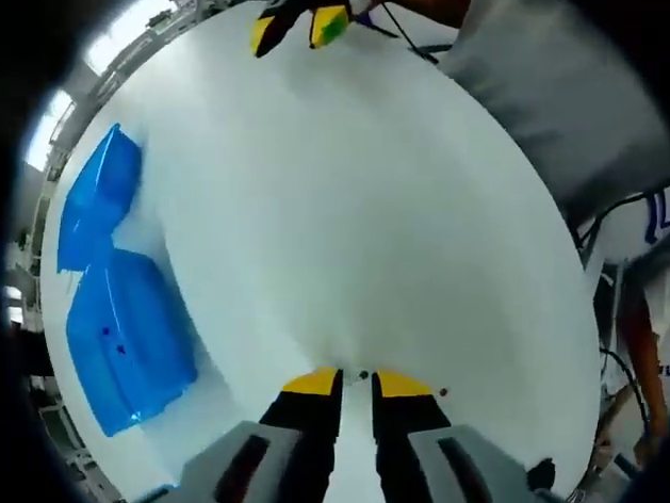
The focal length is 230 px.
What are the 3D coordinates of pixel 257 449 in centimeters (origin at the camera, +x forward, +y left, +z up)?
(4.5, 2.5, -5.8)

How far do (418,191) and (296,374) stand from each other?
0.139 m

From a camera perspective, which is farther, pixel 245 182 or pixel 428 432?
pixel 245 182

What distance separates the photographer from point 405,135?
14.4 cm

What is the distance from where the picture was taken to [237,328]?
0.128m

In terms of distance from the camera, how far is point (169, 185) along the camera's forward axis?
15.5 cm

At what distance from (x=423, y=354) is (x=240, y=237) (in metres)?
0.137

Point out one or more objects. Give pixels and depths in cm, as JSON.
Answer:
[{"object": "tiny resistor", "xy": [363, 373], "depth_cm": 11.7}]

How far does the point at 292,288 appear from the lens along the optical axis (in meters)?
0.130

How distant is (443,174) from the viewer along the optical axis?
13.7 centimetres

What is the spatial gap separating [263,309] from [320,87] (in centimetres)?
18.6

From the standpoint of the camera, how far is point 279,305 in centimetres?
12.9

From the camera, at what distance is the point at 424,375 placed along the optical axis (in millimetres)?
114

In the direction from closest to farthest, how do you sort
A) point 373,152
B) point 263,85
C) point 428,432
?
point 428,432 < point 373,152 < point 263,85

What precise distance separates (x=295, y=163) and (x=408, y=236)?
0.090 m

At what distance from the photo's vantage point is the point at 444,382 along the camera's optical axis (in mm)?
112

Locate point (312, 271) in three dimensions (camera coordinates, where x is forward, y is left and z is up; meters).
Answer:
(0.131, 0.013, -0.011)

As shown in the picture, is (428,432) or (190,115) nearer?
(428,432)
